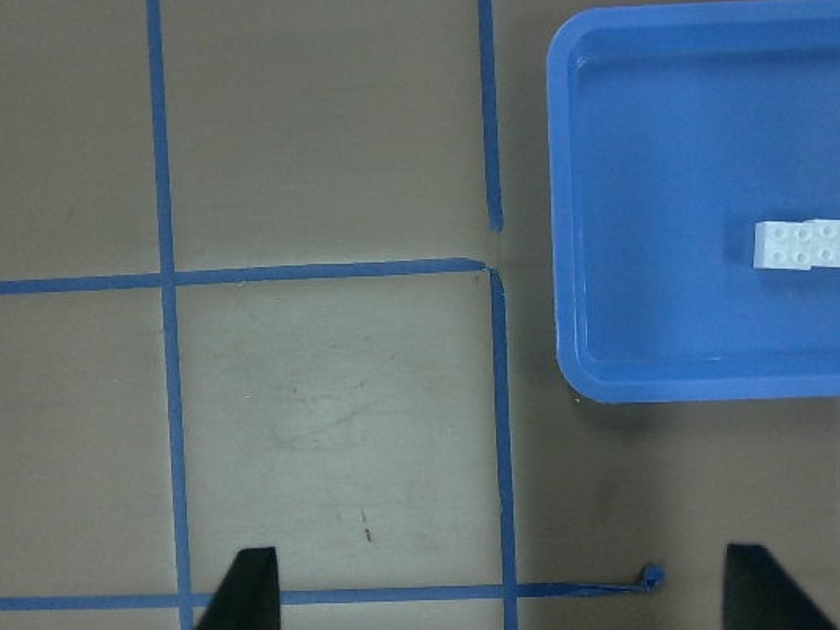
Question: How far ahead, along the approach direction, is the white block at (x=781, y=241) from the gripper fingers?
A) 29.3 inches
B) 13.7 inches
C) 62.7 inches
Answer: B) 13.7 inches

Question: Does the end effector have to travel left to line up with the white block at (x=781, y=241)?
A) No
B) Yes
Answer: A) No

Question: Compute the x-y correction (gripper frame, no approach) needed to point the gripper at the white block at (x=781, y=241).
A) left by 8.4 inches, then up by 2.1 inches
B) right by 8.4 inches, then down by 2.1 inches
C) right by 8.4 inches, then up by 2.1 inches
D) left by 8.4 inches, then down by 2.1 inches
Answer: C) right by 8.4 inches, then up by 2.1 inches

